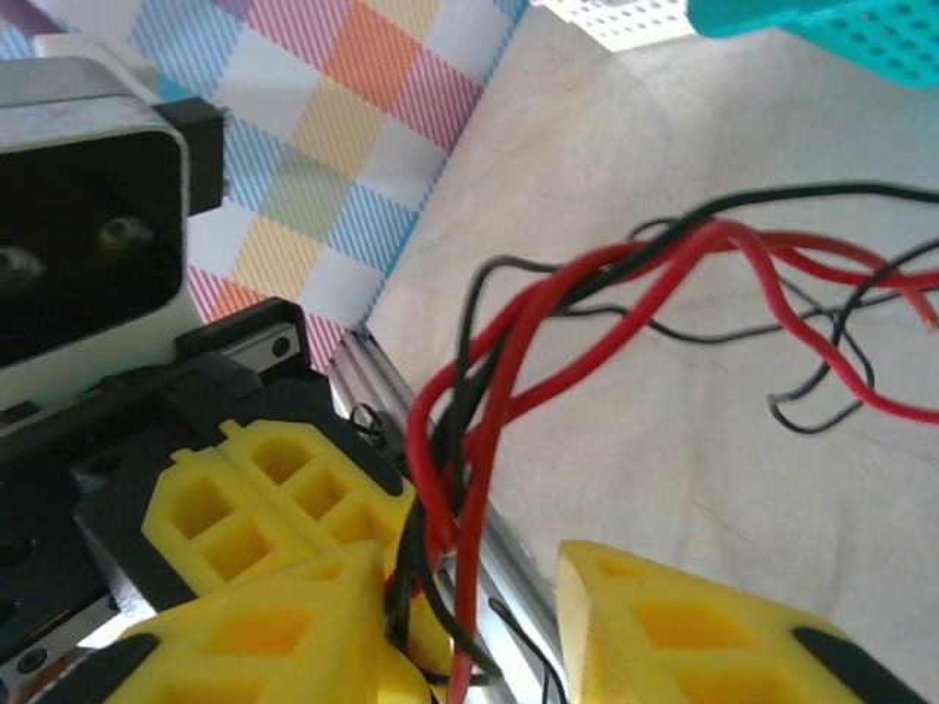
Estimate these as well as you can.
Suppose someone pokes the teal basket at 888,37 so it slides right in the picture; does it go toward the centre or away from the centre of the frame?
away from the centre
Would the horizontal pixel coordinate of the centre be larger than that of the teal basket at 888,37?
no
